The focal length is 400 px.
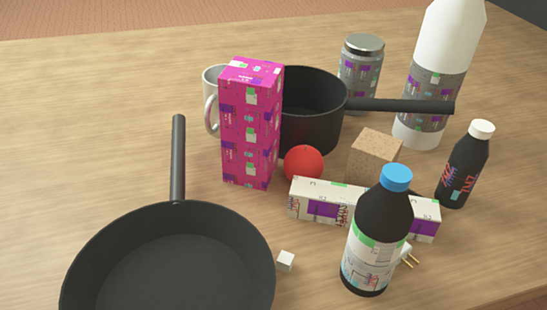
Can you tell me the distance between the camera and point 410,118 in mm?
706

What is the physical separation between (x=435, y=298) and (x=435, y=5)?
0.418 m

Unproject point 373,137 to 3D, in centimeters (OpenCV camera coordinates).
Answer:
(14.7, -2.5, 59.8)

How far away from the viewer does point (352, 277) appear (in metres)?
0.492

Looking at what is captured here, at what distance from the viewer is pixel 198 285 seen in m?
0.502

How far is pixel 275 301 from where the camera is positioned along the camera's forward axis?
49.5 centimetres

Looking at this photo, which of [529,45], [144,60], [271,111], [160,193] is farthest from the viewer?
[529,45]

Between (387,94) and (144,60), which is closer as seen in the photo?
(387,94)

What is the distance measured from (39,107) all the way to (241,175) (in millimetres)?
452

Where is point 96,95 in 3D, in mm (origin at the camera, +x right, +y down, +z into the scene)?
(-362, -122, 826)

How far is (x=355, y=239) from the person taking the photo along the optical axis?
1.503ft

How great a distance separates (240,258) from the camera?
21.05 inches

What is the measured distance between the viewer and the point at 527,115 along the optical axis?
83.8 cm

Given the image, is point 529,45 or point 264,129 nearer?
point 264,129

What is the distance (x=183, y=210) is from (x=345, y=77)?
15.66 inches

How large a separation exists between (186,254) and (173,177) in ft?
0.368

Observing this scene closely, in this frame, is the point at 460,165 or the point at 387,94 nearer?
the point at 460,165

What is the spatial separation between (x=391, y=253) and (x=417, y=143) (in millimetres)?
332

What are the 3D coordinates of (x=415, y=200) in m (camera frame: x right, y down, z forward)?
(0.199, 0.064, 0.568)

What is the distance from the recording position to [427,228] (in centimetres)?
55.5

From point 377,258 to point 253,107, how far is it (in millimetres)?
245

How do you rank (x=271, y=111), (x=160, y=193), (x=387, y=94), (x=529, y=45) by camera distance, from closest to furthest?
1. (x=271, y=111)
2. (x=160, y=193)
3. (x=387, y=94)
4. (x=529, y=45)

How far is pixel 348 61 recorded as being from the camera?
740 mm
